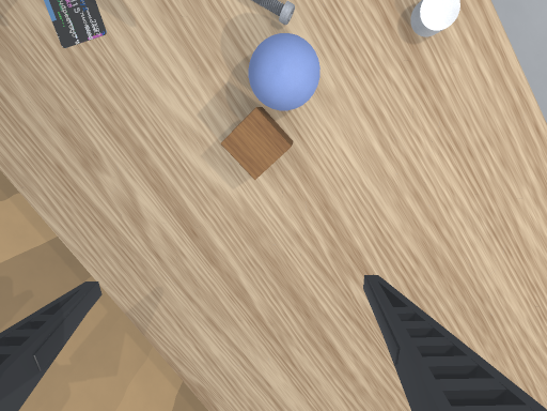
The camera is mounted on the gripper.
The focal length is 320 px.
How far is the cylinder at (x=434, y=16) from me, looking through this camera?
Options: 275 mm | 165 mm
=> 275 mm
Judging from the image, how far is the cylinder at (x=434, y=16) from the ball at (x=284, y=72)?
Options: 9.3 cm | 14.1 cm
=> 14.1 cm
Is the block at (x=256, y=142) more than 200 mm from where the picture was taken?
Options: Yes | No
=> Yes
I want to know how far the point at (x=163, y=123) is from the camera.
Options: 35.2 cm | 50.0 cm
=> 35.2 cm
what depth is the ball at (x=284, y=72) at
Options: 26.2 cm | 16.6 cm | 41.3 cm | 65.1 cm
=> 26.2 cm
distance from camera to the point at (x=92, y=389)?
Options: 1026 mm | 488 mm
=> 488 mm
